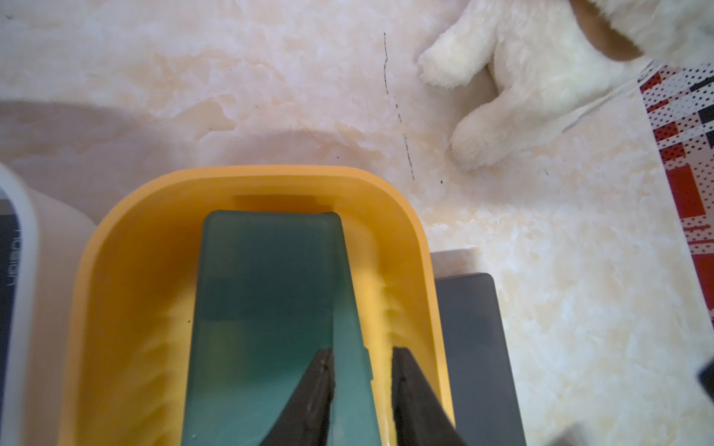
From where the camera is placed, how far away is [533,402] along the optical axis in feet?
0.700

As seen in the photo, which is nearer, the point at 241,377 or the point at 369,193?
the point at 241,377

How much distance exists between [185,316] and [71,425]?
0.068 metres

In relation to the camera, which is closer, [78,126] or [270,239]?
[270,239]

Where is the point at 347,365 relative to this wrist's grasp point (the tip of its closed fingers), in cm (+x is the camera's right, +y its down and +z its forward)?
(-0.9, 3.3, 5.9)

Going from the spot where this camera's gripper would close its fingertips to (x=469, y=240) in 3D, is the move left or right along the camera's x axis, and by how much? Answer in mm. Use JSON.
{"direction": "right", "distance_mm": 99}

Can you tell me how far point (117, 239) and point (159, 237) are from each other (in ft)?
0.069

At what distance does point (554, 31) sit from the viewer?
0.160m

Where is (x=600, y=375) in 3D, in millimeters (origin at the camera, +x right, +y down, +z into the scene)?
(224, 136, 234)

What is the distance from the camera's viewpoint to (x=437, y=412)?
64mm

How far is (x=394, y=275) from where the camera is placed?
0.177 metres

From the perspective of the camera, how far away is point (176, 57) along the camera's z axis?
19.9 centimetres

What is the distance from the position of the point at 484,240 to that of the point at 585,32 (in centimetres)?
15.1

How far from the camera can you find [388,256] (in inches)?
7.19

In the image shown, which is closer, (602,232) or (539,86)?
(539,86)

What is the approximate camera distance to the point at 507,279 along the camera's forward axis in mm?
231

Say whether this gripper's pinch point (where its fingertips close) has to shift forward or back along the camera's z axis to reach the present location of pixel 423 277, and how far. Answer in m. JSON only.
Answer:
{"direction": "forward", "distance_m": 0.048}

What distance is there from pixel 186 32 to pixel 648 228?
1.663 ft

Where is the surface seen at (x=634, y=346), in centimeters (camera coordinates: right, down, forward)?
(27.4, 11.9, 25.1)

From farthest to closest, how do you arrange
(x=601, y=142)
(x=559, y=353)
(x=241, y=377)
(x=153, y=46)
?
(x=601, y=142) → (x=559, y=353) → (x=153, y=46) → (x=241, y=377)

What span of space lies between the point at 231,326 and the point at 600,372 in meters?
0.321

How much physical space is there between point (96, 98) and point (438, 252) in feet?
0.927

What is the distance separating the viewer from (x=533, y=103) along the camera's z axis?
0.619ft

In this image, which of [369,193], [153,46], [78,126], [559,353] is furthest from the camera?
[559,353]

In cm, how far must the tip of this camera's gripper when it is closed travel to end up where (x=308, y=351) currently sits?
4.4

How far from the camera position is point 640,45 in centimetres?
13.4

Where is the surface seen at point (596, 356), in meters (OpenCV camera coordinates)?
(0.224, 0.121, 0.238)
